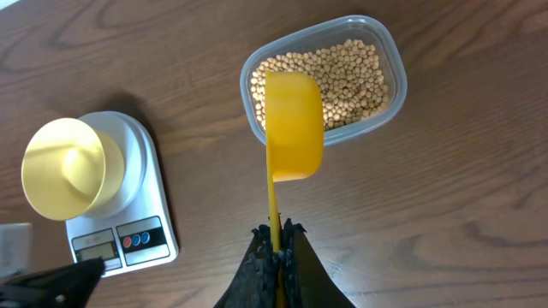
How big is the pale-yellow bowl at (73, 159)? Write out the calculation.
Physical span ≈ 11.6 cm
Opposite edges: (23, 186), (117, 146)
Apparent span = √((117 - 23)² + (186 - 146)²) = 102 px
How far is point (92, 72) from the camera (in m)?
0.427
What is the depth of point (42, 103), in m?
0.441
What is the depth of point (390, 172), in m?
0.323
